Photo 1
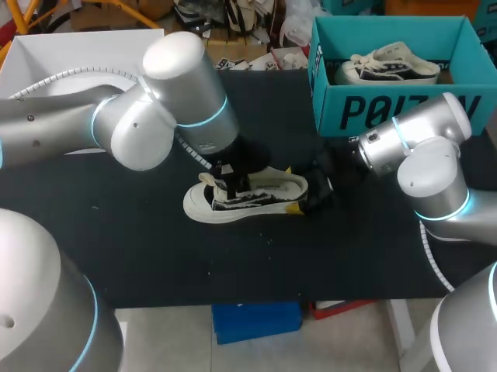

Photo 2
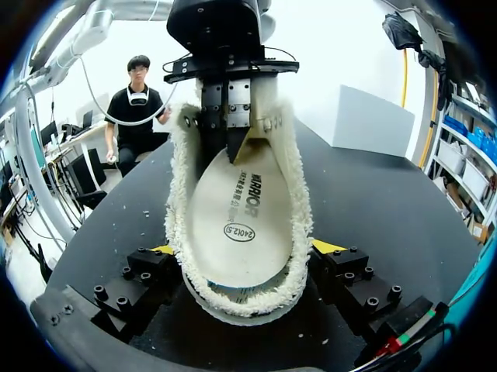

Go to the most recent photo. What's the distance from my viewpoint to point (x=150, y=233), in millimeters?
130 mm.

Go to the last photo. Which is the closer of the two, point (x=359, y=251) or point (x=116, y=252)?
Point (x=359, y=251).

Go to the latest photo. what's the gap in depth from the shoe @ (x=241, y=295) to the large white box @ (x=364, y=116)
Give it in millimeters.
214 mm.

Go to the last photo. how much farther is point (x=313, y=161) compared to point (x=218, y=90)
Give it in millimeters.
119 mm.

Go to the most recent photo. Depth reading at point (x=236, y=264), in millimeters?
80 mm.

